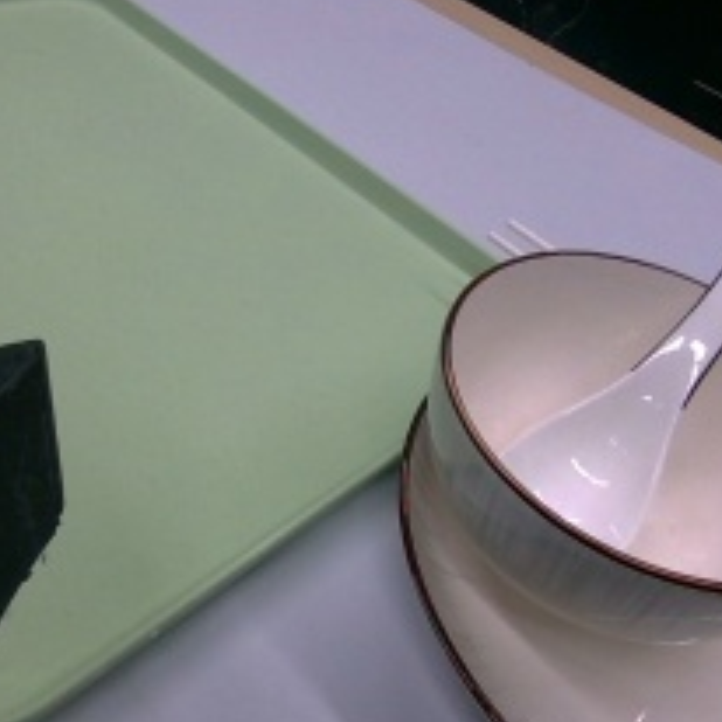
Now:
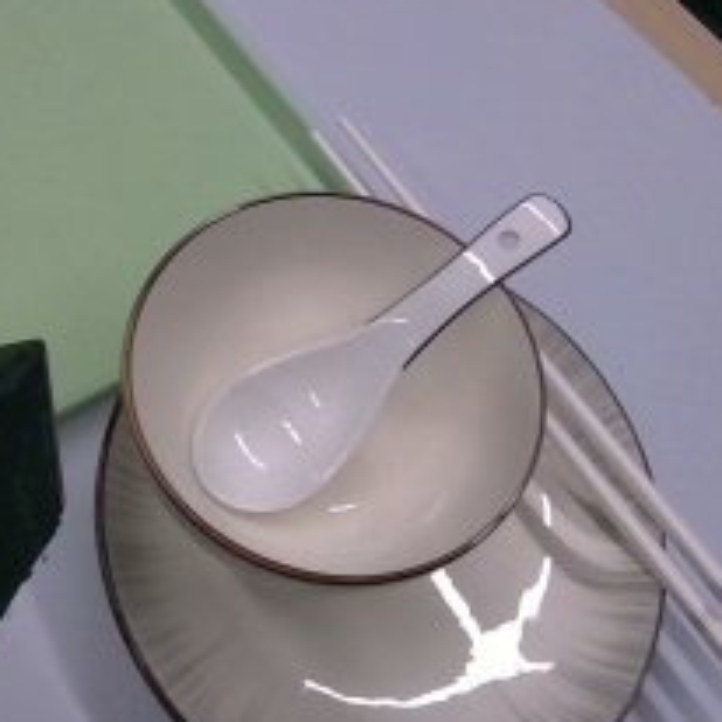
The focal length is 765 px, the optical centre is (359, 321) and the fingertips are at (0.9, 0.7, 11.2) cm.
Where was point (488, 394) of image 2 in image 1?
out of view
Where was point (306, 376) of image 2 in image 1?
[589, 427]
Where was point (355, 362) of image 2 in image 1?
[636, 405]
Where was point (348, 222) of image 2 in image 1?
[587, 279]
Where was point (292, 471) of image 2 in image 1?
[602, 518]
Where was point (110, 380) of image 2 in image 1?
[378, 462]
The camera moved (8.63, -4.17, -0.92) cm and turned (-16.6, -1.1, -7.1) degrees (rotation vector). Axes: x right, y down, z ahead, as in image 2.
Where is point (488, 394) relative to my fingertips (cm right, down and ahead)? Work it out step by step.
Same point in image 1: out of view, so can't triangulate
Depth ≈ 23.2 cm
Right of the camera = (x - centre x) · depth / focal length = (488 - 359) · 23.2 / 765 = 3.9 cm
Down from the camera = (y - centre y) · depth / focal length = (394 - 321) · 23.2 / 765 = 2.2 cm
Offset = (right, down, depth) - fingertips = (3.9, 2.2, 23.2) - (0.9, 0.7, 11.2) = (3.0, 1.5, 12.0) cm
Would the fingertips close on that exact spot? no
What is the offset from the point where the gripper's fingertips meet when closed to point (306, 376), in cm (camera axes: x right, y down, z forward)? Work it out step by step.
Same point in image 1: (589, 427)
Lens distortion: small
Corrected for the turn = (589, 427) rotated by (16.6, 1.1, 7.1) degrees = (603, 233)
Shift in x = 603 - 306 = 297 px
Pixels from centre = 603 - 359 = 244 px
Depth = (focal length · move right - pixels from centre · move ahead) / shift = (765 · 8.63 - 244 · (-0.92)) / 297 = (6601.95 - (-224.48)) / 297 = 6826.43 / 297 = 23.0 cm
Right of the camera = (x - centre x) · depth / focal length = (306 - 359) · 23.0 / 765 = -1.6 cm
Down from the camera = (y - centre y) · depth / focal length = (376 - 321) · 23.0 / 765 = 1.7 cm
Offset = (right, down, depth) - fingertips = (-1.6, 1.7, 23.0) - (0.9, 0.7, 11.2) = (-2.5, 1.0, 11.8) cm
Would the fingertips close on that exact spot? no
